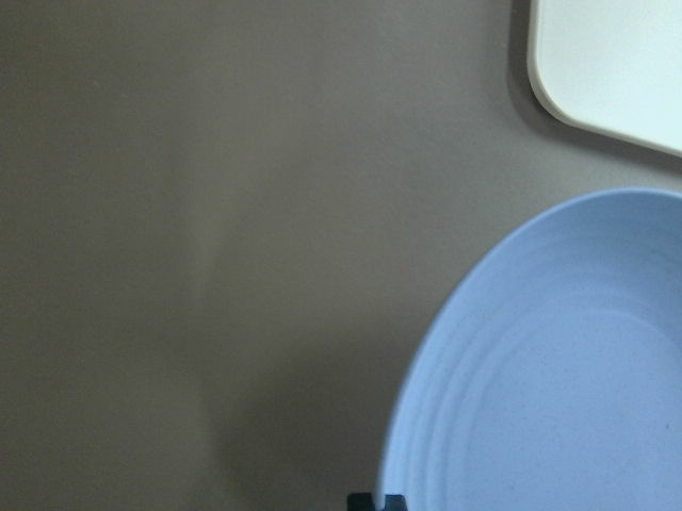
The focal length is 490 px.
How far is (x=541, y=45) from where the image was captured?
28.1 centimetres

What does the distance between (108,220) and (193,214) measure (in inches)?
1.33

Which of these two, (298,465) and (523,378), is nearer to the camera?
(523,378)

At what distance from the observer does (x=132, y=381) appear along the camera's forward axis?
201 mm

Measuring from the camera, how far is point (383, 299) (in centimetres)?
24.1

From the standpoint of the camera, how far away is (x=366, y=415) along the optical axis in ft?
0.763

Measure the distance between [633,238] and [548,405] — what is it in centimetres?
7.1

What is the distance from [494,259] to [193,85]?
0.491 feet

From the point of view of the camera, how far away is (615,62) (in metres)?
0.299

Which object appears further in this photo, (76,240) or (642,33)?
(642,33)

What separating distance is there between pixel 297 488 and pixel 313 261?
101 mm

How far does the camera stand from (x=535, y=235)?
0.175 meters

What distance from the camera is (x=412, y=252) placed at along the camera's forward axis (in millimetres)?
248

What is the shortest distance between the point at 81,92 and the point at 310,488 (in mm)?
197

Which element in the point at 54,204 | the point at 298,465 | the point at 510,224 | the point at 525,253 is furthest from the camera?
the point at 510,224

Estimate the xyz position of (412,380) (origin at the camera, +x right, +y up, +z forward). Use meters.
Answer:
(0.024, -0.040, 0.162)

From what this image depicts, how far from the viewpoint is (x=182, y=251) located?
0.212 m

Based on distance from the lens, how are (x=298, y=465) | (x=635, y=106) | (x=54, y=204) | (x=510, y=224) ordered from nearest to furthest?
1. (x=54, y=204)
2. (x=298, y=465)
3. (x=510, y=224)
4. (x=635, y=106)

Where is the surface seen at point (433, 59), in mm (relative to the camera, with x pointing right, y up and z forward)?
(49, 105, 262)

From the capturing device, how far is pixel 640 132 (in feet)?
0.977

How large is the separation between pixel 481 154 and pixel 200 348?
0.174m

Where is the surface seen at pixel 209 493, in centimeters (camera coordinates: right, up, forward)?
(-5.5, -9.9, 20.7)

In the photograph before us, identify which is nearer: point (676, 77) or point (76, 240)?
point (76, 240)
